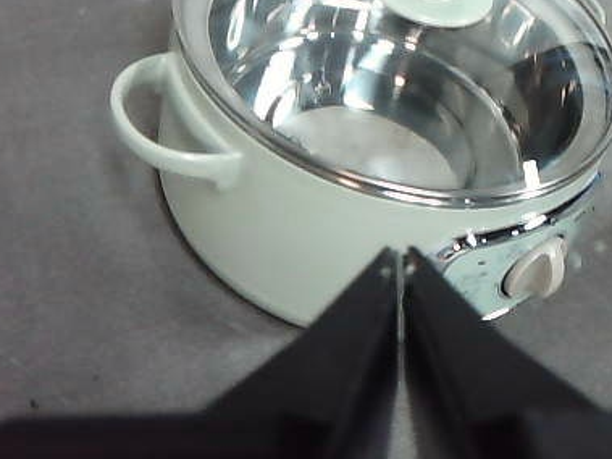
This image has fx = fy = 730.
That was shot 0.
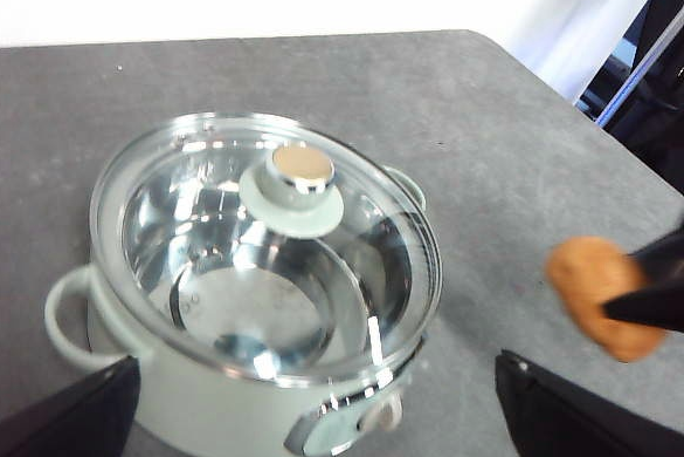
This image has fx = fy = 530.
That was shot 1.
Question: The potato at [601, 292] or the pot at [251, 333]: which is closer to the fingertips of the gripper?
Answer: the potato

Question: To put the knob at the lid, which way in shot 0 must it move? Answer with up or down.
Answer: up

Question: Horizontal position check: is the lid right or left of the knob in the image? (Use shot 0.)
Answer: left

